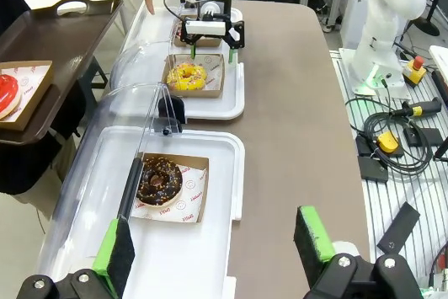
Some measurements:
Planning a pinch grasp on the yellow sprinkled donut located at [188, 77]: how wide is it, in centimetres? About 9.1 cm, judging by the image.
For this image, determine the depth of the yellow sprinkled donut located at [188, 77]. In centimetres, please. 70.7 cm, roughly.
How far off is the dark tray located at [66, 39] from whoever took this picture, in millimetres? It's 521 mm away.
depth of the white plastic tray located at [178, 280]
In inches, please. 17.4 in, roughly.
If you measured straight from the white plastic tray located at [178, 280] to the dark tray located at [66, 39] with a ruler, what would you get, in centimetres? ~46.2 cm
